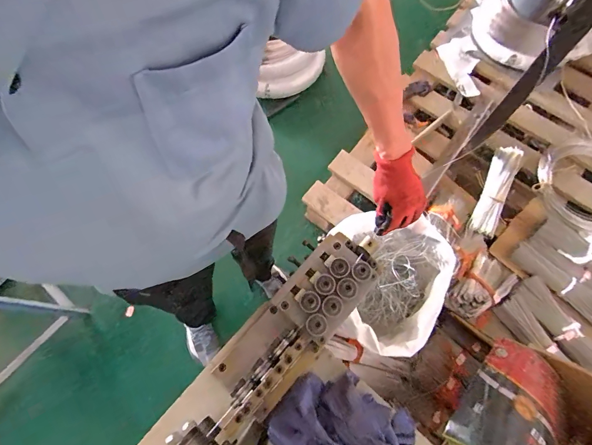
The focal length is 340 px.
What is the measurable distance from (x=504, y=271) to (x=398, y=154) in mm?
771

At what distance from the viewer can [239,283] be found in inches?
47.33

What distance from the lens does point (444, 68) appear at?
1.374 m

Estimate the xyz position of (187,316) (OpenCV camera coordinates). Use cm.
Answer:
(-36.4, 32.0, 114.2)

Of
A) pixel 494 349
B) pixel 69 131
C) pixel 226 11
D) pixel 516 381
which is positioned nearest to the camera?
pixel 69 131

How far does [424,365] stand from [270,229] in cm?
71.1

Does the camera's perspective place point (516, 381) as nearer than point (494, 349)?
Yes

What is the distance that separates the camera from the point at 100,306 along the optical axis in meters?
1.209

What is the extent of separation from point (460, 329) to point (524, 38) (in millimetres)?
1041

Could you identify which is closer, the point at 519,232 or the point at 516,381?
the point at 516,381

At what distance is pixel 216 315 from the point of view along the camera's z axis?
3.796 feet

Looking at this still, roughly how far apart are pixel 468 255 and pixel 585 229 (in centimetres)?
36.2

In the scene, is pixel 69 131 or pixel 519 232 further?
pixel 519 232

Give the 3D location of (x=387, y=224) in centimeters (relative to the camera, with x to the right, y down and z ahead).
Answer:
(15.4, 0.4, 55.6)

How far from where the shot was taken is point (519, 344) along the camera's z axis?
884 mm

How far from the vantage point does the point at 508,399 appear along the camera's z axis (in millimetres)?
755

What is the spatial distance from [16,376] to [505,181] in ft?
5.431

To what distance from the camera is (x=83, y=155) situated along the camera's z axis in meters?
0.218

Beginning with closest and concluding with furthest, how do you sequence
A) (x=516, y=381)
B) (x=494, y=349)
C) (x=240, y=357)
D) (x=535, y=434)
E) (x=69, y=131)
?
(x=69, y=131) → (x=240, y=357) → (x=535, y=434) → (x=516, y=381) → (x=494, y=349)

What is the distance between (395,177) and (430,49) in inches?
47.23

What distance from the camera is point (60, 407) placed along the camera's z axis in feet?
3.353

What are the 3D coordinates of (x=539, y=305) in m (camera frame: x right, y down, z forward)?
(0.733, 0.249, 0.988)

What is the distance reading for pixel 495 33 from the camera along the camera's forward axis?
1.303m
